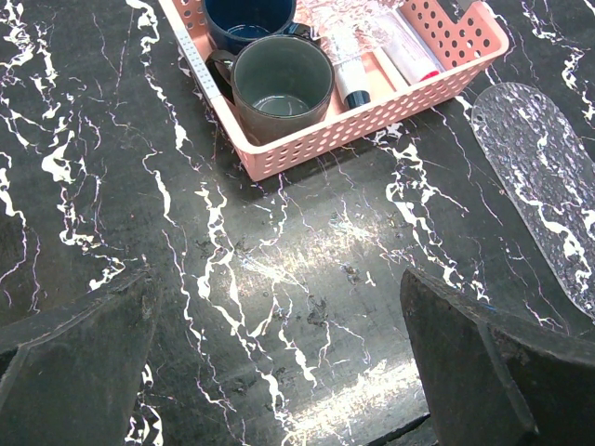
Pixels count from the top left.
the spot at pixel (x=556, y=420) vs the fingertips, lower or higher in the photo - lower
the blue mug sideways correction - left 2 in
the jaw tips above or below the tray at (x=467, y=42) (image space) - below
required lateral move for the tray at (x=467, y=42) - right
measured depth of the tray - 17 in
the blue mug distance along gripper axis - 14 in
